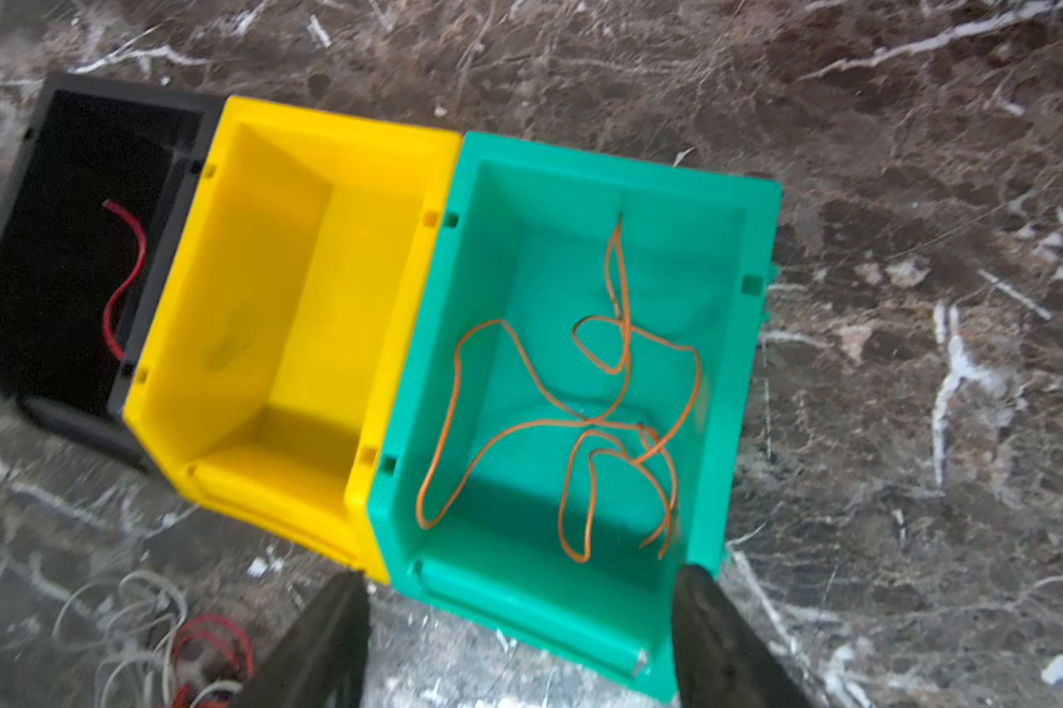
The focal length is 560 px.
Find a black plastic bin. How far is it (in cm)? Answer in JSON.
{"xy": [117, 141], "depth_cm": 32.8}
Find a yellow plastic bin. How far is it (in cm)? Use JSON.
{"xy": [267, 376], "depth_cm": 30.6}
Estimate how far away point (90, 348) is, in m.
0.330
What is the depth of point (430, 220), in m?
0.222
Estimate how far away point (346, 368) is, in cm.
30.2
